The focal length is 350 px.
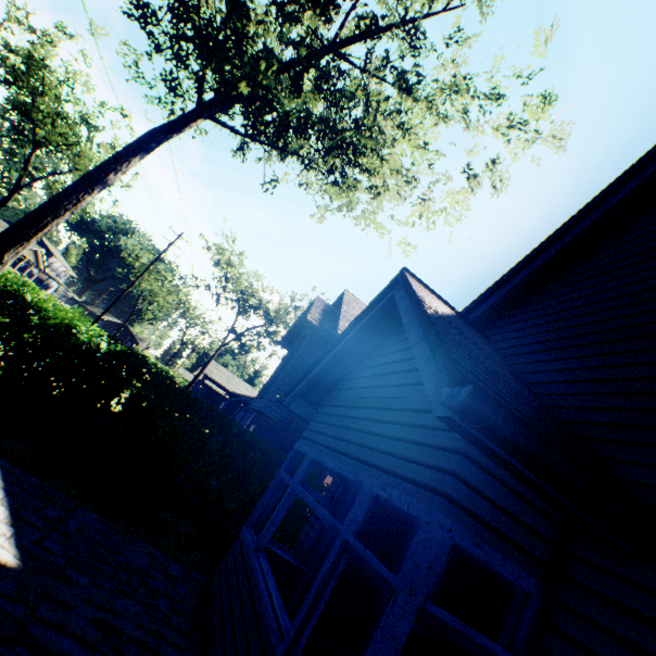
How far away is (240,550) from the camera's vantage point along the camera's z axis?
16.9ft

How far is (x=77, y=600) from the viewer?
362 cm

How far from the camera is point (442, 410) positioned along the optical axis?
216cm

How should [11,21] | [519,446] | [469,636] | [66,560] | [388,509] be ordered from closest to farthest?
[519,446] → [469,636] → [66,560] → [388,509] → [11,21]

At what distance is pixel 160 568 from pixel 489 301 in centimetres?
634

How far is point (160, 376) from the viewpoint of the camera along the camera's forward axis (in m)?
8.42

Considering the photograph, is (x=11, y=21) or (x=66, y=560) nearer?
(x=66, y=560)

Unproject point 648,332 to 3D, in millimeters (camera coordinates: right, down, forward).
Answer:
(3015, 53, 3217)

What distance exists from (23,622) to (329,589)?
2654 mm

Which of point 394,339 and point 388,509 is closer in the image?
point 394,339

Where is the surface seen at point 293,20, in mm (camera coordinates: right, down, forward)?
(-732, -6684, 7630)

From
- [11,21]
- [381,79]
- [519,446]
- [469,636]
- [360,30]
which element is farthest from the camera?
[11,21]

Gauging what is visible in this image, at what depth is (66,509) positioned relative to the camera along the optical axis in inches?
200

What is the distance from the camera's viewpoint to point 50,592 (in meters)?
3.49

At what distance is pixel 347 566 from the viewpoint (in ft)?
21.1

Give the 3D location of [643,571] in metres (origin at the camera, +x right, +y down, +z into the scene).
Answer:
(2.04, 1.58, 2.20)

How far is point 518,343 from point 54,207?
394 inches

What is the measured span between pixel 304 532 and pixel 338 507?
3.09 feet

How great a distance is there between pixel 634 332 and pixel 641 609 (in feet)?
7.70

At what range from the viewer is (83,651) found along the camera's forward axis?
311 cm

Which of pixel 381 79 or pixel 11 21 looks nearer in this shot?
pixel 381 79

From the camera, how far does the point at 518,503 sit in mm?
2638

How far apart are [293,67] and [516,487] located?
1089cm
